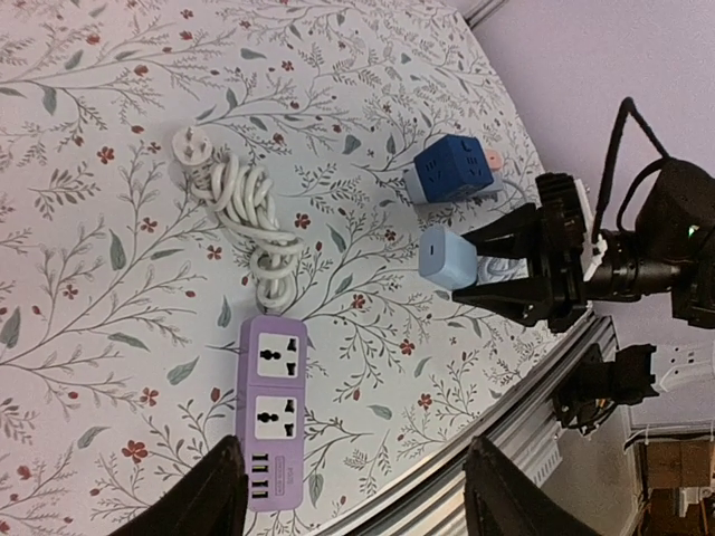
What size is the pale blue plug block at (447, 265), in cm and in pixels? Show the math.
True size ≈ 4.6 cm
Edge pixels: (447, 230), (447, 289)
Apparent size = 289 - 230 = 59 px
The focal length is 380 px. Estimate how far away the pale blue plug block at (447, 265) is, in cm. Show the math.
Depth = focal length * true size / apparent size = 380 * 4.6 / 59 = 29.6 cm
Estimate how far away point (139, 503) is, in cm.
22.4
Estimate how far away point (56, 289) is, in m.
0.235
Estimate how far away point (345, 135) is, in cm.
42.4
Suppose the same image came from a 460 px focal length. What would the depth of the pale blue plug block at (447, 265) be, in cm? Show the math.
Depth = focal length * true size / apparent size = 460 * 4.6 / 59 = 35.9 cm
